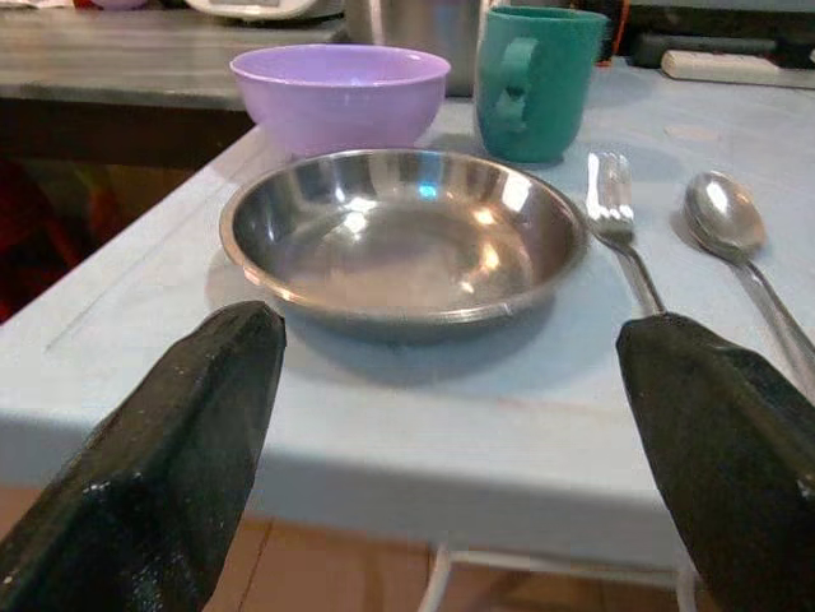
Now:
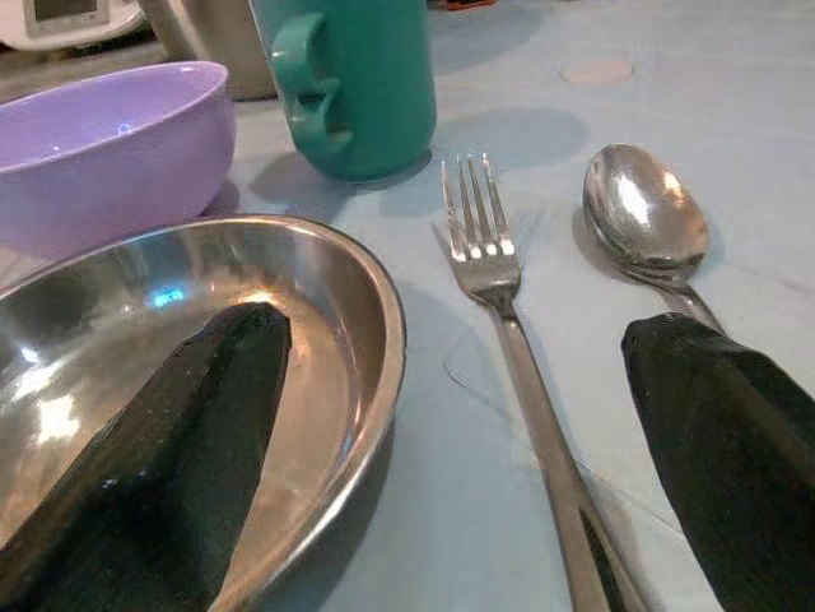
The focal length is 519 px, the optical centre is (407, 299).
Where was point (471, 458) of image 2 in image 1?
[606, 309]
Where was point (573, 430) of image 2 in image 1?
[668, 309]
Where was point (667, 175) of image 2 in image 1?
[745, 195]
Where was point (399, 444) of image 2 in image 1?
[560, 295]
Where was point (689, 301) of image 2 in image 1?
[746, 270]
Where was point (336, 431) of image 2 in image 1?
[525, 279]
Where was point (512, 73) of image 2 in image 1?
[624, 120]
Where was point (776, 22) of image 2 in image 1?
out of view
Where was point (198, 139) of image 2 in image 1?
[430, 101]
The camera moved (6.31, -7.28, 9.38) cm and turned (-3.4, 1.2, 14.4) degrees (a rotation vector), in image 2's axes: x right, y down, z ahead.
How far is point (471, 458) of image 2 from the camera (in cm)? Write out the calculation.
In image 1: (606, 309)
Lens distortion: small
Without the rotation = (606, 309) rotated by (3.4, -1.2, -14.4) degrees = (587, 230)
Parallax in y = 230 - 458 = -228 px
Pixels from centre = 230 - 299 = -69 px
Depth = (focal length * move down - pixels from centre * move ahead) / parallax = (519 * (-7.28) - (-69) * 9.38) / (-228) = (-3778.32 - (-647.22)) / (-228) = -3131.1 / (-228) = 13.7 cm
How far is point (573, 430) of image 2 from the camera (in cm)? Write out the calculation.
In image 1: (668, 309)
Lens distortion: small
Without the rotation = (668, 309) rotated by (3.4, -1.2, -14.4) degrees = (646, 215)
Parallax in y = 215 - 430 = -215 px
Pixels from centre = 215 - 299 = -84 px
Depth = (focal length * move down - pixels from centre * move ahead) / parallax = (519 * (-7.28) - (-84) * 9.38) / (-215) = (-3778.32 - (-787.92)) / (-215) = -2990.4 / (-215) = 13.9 cm
